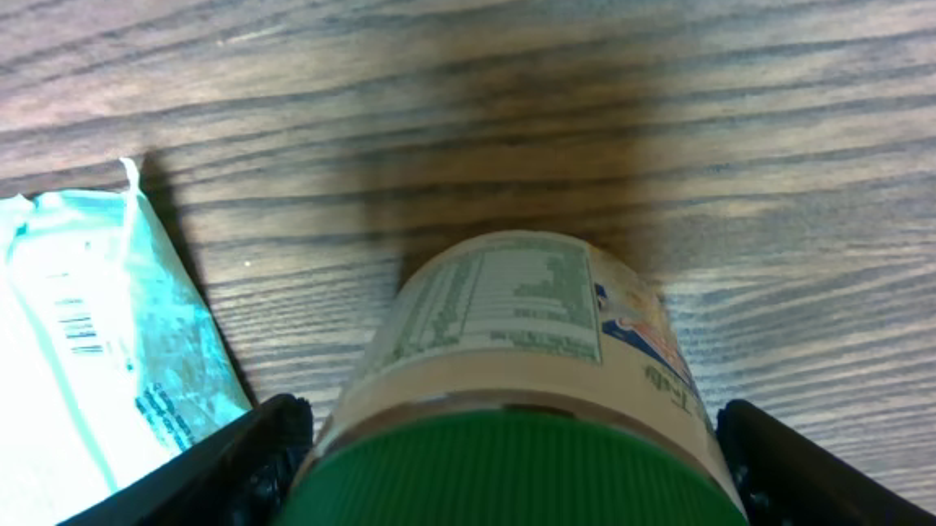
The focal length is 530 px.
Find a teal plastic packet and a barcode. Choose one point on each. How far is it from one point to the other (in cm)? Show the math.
Teal plastic packet: pixel (121, 388), depth ≈ 11.3 cm
Barcode: pixel (74, 319), depth ≈ 11.1 cm
Gap across the image ≈ 1.7 cm
Depth gap = 11.3 - 11.1 = 0.2 cm
Total distance = sqrt(gap across the image^2 + depth gap^2) = sqrt(1.7^2 + 0.2^2) = 1.7 cm
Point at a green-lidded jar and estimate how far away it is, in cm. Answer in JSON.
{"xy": [518, 417], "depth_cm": 6.0}
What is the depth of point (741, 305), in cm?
12.2
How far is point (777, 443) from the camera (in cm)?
7.4
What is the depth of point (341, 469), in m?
0.060
